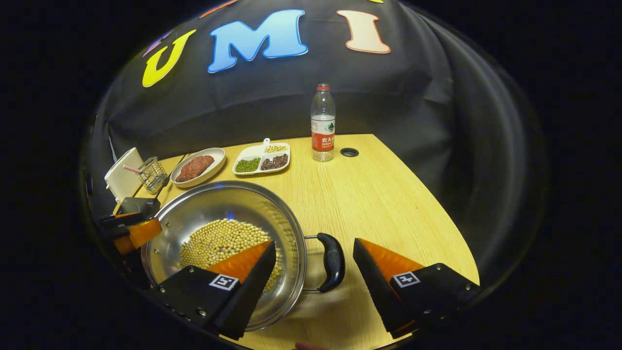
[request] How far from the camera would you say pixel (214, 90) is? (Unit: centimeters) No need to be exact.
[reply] roughly 38cm
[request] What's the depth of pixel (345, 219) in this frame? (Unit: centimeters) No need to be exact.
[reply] roughly 25cm
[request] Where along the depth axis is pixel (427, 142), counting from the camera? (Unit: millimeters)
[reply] roughly 495mm
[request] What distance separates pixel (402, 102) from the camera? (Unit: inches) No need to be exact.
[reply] roughly 18in
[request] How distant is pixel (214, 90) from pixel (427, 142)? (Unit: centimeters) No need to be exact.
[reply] roughly 84cm
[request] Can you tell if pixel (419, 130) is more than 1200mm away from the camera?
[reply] no
